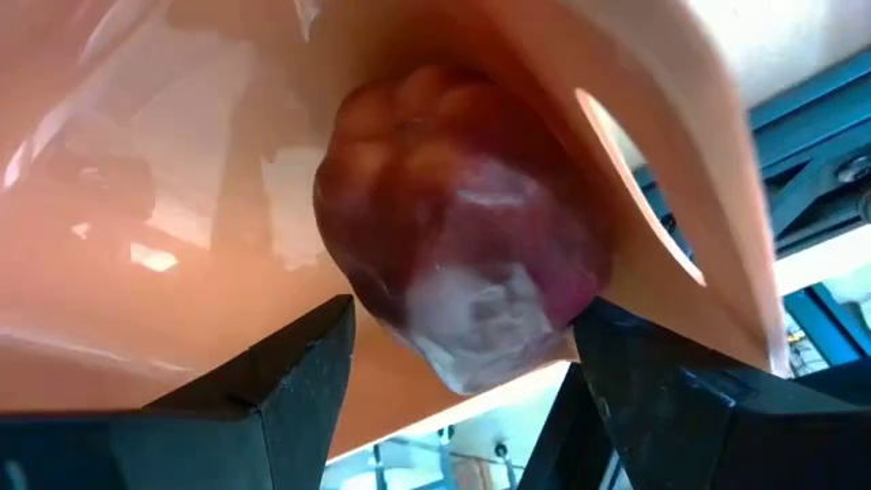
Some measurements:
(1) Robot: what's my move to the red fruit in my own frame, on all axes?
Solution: 0 inches to the left / 1 inch up / 1 inch back.
